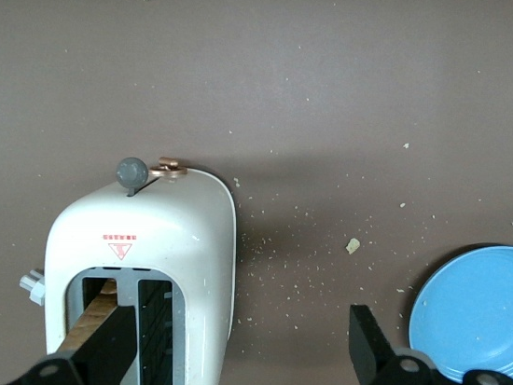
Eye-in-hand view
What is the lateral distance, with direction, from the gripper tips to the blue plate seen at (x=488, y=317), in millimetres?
283 mm to the right
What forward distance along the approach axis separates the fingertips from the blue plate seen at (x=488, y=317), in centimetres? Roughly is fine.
About 27 cm
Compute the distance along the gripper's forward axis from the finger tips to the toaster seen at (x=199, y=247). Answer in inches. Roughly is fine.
About 4 in
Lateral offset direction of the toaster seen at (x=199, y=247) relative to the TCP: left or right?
Left
